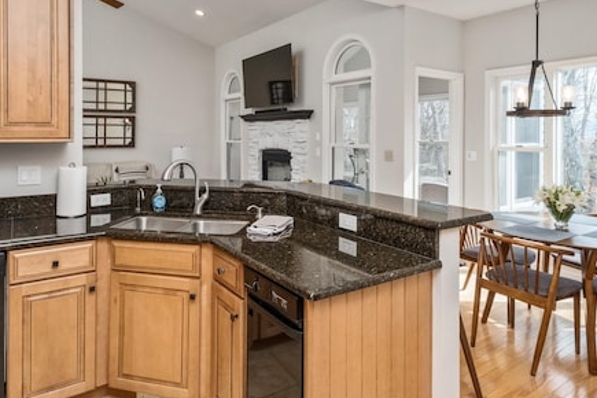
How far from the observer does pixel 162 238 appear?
2.13 meters

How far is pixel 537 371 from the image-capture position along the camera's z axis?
9.34ft

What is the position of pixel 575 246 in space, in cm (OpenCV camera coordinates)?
(168, 28, 284)

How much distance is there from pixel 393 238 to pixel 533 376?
4.90 ft

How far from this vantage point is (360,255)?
1.89m

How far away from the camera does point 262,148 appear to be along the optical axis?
6457mm

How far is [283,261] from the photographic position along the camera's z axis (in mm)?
1795

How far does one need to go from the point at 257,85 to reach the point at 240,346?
4.87 metres

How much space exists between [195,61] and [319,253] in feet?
21.1

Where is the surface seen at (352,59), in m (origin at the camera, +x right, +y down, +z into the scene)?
(0.63, -1.66, 5.19)

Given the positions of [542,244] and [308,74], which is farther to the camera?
[308,74]

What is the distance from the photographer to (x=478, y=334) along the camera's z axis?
337 cm

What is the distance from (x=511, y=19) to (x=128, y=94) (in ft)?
18.0

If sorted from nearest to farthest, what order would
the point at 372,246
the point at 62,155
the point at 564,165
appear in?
the point at 372,246 → the point at 62,155 → the point at 564,165

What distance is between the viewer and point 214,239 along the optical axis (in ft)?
6.90

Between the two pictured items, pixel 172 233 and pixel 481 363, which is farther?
pixel 481 363

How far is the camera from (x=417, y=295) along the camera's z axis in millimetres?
1832

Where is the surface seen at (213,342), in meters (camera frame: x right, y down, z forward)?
(-0.42, 0.70, 2.18)

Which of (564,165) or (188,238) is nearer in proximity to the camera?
(188,238)

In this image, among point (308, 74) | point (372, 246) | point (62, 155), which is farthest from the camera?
point (308, 74)

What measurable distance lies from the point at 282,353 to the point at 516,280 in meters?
1.94

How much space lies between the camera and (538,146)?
4.79m

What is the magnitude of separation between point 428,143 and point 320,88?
1.47 meters
